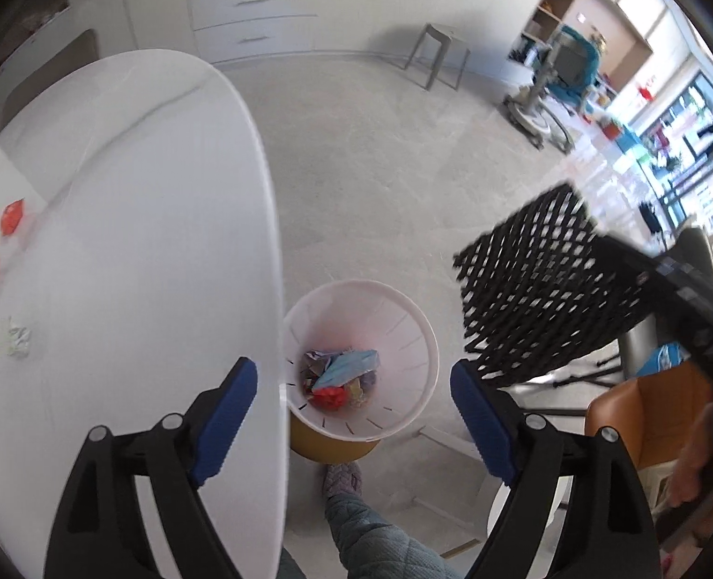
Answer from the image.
(1) Give me the range from the camera to the white oval table seen at <124, 174>. I need it in centimeters. Number only.
Solution: 20.8
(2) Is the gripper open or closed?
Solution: The gripper is open, with its two fingers spread apart.
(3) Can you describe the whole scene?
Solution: The camera looks down past a gripper at a white table with a rounded edge and a round white bin on the floor beside it, with colourful crumpled wrappers inside. A black lattice-like object sticks in from the right, and a person's leg and slipper show below the bin. In the background are a small stool, white drawers, shelves and a bright window area.
(4) How far is the white bin seen at <419, 333> from where the picture was taken? I need it in centimeters. Number only.
Solution: 46.0
(5) What's nearer the camera in this picture, the spot at <220, 130> or the spot at <315, 180>?
Solution: spot at <220, 130>
(6) the spot at <126, 276> further than 30 cm from cam
Solution: no
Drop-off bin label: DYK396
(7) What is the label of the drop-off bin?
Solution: DYK396
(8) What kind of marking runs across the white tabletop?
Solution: A grey, marble-like vein
